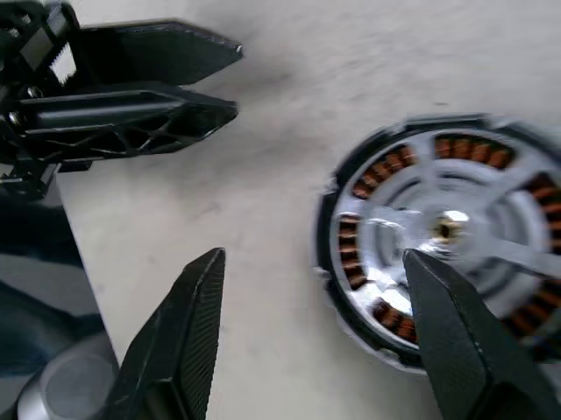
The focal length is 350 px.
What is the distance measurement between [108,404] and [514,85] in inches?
6.07

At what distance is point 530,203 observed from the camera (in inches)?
4.08

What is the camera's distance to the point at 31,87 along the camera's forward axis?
0.383ft

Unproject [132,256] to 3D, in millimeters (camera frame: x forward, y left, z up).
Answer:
(166, 69, -23)

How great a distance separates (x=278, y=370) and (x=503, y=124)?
0.114m

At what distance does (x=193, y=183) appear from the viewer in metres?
0.167

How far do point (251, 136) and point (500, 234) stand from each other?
0.108 metres

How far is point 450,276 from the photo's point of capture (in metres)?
0.083

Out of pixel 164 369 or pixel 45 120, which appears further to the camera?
pixel 45 120

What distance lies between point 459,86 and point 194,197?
0.400 ft

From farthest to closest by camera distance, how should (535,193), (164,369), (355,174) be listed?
(355,174), (535,193), (164,369)

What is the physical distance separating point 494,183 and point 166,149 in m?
0.109

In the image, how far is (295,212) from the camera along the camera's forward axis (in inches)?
5.56

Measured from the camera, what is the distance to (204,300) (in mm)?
81

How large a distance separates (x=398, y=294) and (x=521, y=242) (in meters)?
0.040

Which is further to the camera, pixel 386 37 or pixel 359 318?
pixel 386 37

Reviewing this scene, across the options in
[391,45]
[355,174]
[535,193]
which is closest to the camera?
[535,193]

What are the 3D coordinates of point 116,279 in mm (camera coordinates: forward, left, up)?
(164, 76, -33)

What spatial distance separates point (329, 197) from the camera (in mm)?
133

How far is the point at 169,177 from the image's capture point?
0.173 meters

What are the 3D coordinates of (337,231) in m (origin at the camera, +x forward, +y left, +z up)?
(0.126, -0.022, -0.008)

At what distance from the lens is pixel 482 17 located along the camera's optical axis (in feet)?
0.461

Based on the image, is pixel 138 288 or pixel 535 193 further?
pixel 138 288
